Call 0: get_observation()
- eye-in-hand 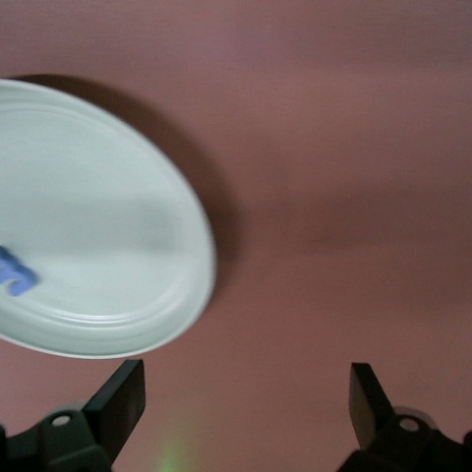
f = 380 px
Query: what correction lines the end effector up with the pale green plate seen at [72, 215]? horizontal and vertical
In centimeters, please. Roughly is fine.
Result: Left 12 centimeters / up 7 centimeters
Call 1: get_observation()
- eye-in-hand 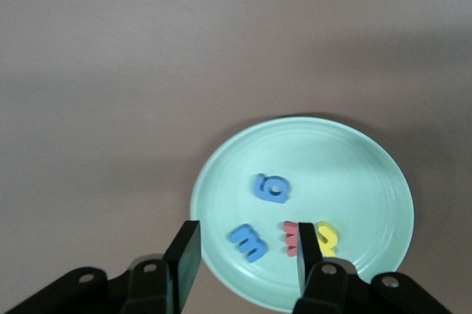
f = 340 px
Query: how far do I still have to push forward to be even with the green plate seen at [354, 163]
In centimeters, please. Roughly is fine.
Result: 15 centimeters
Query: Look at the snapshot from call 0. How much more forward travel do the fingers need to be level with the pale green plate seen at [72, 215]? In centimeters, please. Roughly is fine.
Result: 9 centimeters
